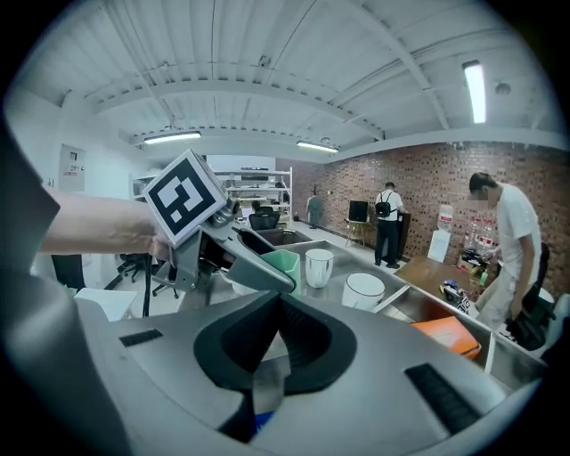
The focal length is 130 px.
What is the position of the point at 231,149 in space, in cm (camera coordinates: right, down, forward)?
(-128.6, -205.2, 310.7)

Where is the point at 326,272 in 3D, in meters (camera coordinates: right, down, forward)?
(0.121, 0.119, 0.332)

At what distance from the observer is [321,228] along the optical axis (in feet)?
16.244

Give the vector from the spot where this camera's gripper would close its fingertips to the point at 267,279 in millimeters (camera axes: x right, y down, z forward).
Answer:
(-7, 4, 35)

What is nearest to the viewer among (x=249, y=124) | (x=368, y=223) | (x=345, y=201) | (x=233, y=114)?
(x=233, y=114)

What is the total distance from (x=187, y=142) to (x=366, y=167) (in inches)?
183.29

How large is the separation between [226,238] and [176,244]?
0.049 metres

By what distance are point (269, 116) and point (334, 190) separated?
296.5cm

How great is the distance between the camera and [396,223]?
1982mm

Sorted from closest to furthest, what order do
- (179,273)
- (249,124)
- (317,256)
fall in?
(179,273)
(317,256)
(249,124)

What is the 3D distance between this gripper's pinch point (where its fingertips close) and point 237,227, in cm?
12.3

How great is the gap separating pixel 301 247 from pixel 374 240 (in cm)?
341.4

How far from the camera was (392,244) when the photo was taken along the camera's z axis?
6.793 feet

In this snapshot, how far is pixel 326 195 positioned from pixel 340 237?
62.04 inches

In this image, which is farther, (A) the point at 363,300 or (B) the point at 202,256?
(A) the point at 363,300

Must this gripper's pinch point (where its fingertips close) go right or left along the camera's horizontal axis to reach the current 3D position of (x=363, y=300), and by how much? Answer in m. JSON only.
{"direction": "right", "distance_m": 0.150}

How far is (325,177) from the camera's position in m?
4.504

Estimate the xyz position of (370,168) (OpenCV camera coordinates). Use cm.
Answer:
(229.9, -149.3, 287.0)

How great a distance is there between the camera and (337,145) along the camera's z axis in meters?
3.556

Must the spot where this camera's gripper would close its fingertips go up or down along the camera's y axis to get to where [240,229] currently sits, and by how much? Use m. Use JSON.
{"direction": "up", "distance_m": 0.050}

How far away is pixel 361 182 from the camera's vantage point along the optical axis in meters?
3.212

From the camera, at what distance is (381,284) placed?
0.212 meters

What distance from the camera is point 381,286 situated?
0.208 metres

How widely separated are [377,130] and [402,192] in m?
1.510

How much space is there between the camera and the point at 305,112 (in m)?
2.083

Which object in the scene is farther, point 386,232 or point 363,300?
point 386,232

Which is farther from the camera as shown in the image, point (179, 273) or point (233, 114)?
point (233, 114)
